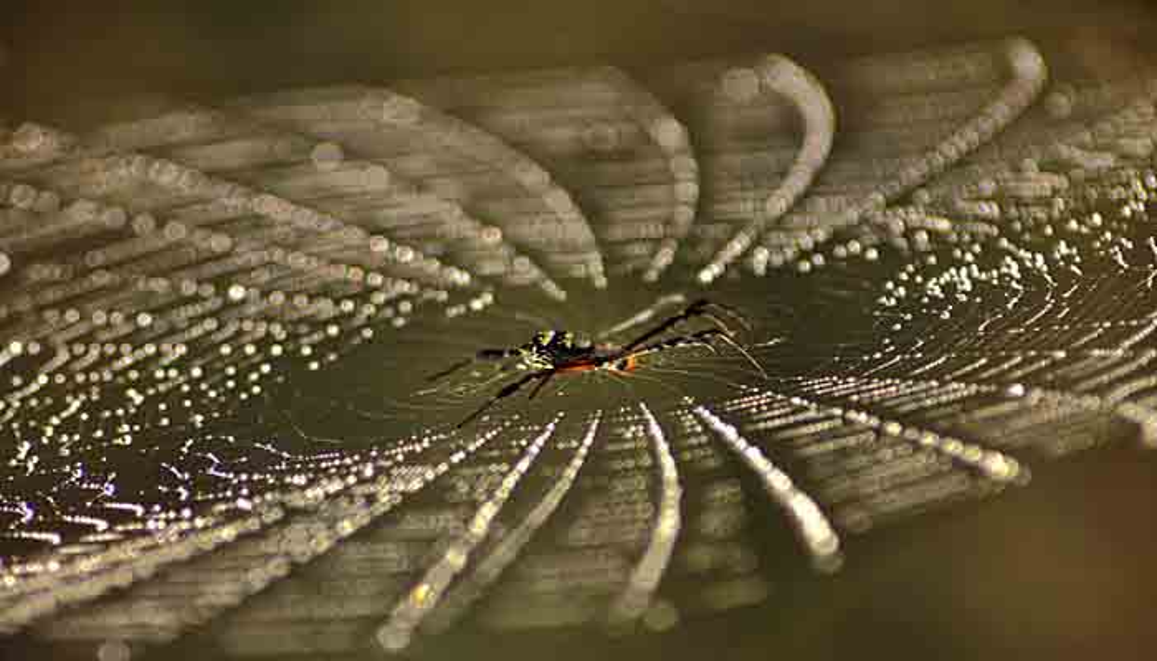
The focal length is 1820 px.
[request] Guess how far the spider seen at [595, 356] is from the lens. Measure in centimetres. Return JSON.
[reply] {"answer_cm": 37.2}
